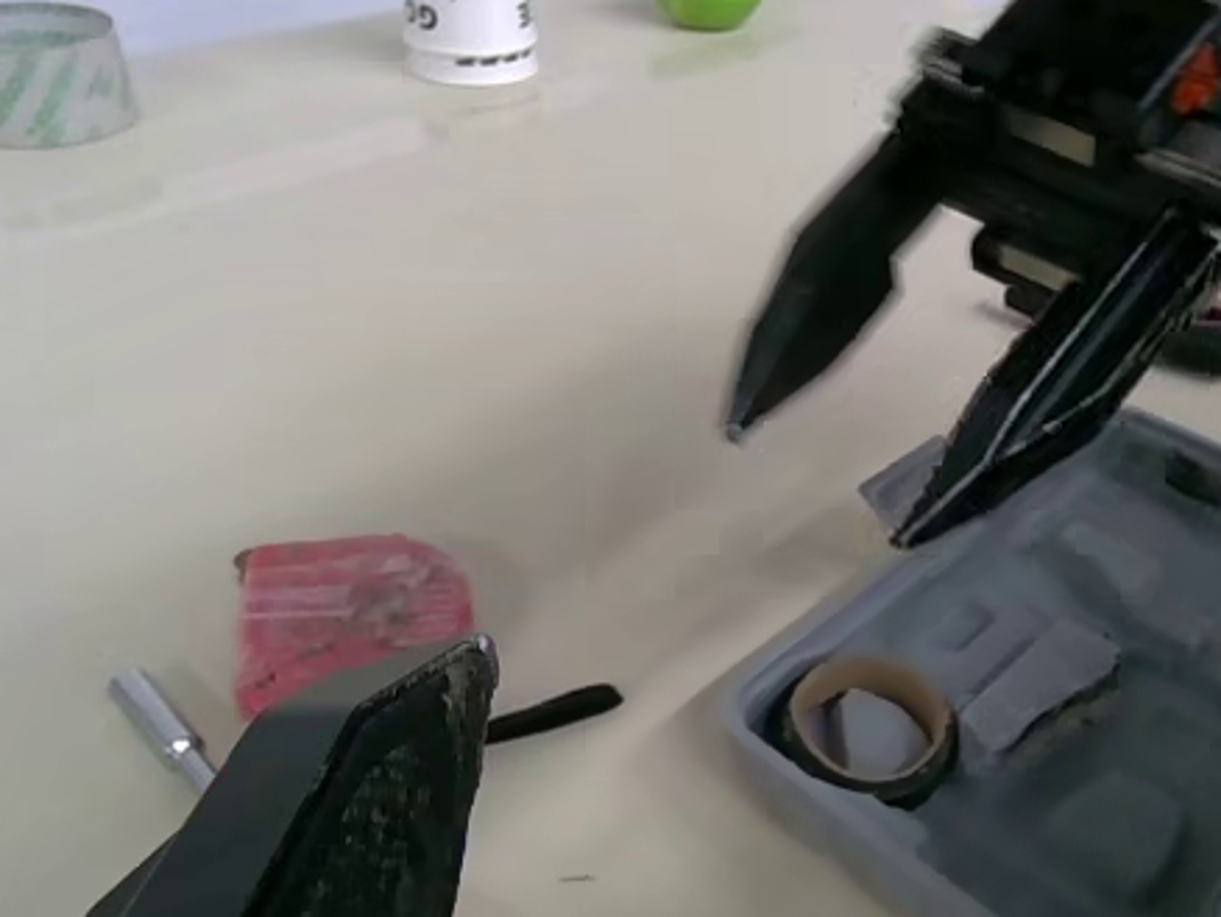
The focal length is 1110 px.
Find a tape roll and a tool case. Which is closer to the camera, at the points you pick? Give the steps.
Tape roll: pixel (879, 678), depth ≈ 25.2 cm
Tool case: pixel (1102, 854), depth ≈ 22.6 cm
Depths: 22.6 < 25.2
Closer to the camera: tool case
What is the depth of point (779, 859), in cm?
23.1
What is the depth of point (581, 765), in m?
0.248
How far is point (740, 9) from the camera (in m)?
0.740
